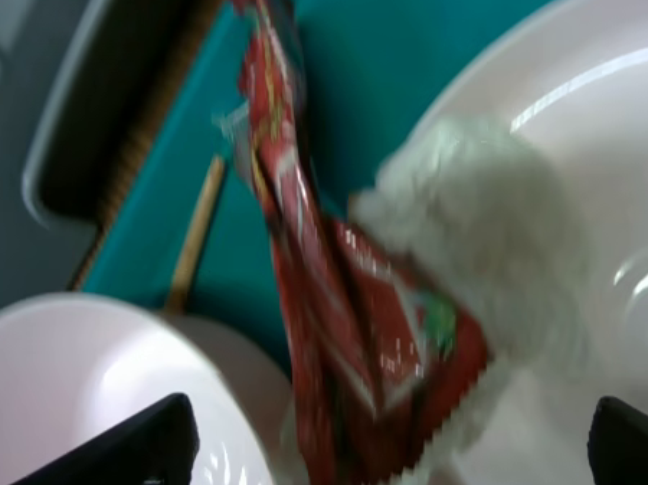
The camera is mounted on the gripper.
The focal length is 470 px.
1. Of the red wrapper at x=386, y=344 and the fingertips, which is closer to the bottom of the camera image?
The fingertips.
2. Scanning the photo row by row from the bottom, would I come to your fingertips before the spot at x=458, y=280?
Yes.
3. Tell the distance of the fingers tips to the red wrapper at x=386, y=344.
1.5 cm.
